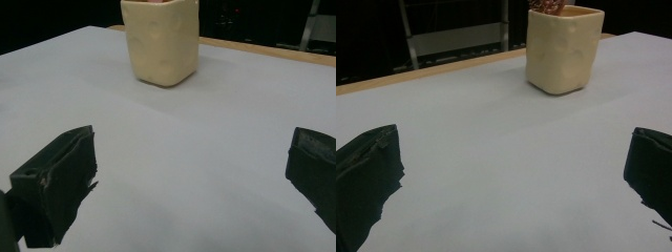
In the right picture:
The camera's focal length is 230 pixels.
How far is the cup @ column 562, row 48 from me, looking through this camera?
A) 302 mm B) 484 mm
A
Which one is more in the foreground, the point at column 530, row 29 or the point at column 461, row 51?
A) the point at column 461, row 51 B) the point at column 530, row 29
B
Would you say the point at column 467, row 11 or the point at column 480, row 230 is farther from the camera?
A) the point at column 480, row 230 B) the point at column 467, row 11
B
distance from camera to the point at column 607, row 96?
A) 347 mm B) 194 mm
A
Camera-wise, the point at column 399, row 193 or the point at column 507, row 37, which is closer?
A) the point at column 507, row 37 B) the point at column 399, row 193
B
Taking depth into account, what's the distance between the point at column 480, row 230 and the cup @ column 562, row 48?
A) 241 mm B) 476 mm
A
